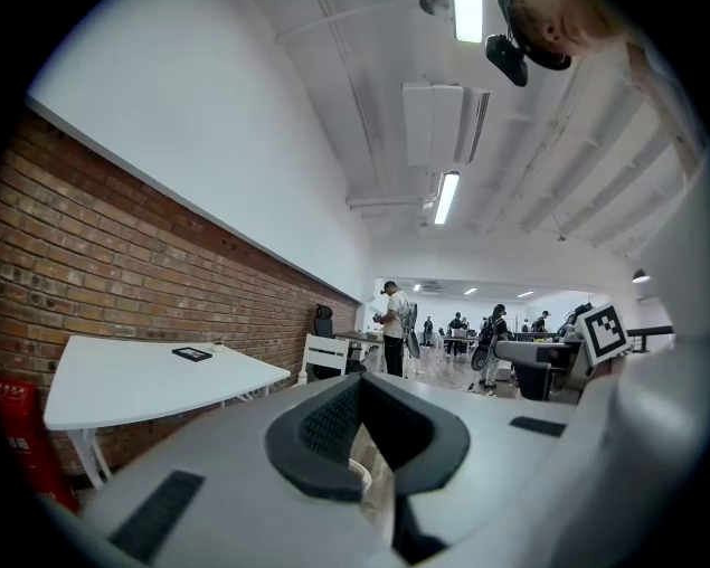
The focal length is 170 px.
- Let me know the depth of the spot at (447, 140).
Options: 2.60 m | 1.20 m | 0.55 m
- 1.20 m
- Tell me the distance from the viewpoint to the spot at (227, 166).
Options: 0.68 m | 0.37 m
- 0.68 m
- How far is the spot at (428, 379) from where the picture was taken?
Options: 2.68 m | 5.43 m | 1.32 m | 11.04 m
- 2.68 m
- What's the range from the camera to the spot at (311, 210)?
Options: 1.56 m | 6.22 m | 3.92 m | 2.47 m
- 1.56 m
